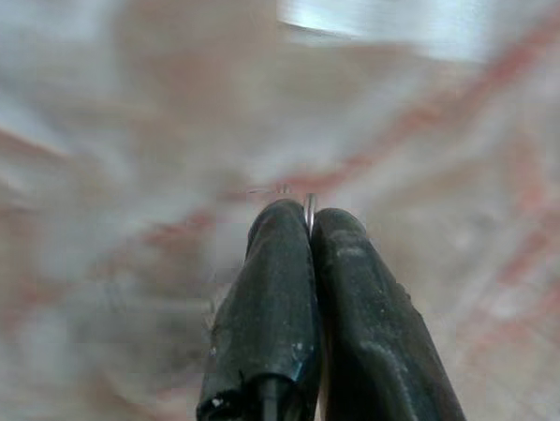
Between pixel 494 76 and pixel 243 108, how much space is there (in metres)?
0.135

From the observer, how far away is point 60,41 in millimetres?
110

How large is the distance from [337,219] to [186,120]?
8.1 cm

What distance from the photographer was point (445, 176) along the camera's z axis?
0.218 meters

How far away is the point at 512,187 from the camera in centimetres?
25.4

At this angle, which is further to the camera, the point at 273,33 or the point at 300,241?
the point at 273,33

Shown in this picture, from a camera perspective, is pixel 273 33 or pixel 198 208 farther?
pixel 198 208

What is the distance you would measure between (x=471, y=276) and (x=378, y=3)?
0.753 ft

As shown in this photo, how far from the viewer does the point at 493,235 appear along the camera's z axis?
0.279 metres

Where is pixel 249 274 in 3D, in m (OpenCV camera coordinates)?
(-0.005, 0.011, 0.065)

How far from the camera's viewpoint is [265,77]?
14.2 cm

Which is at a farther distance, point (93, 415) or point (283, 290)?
point (93, 415)

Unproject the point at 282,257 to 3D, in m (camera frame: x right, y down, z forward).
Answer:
(0.000, 0.008, 0.067)

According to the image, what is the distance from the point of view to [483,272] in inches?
11.90

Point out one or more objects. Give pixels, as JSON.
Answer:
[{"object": "thin metal ring", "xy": [308, 208]}]

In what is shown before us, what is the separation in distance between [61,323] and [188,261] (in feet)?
0.194

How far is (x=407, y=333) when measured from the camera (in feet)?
0.194

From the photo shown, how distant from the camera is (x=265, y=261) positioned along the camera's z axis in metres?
0.066
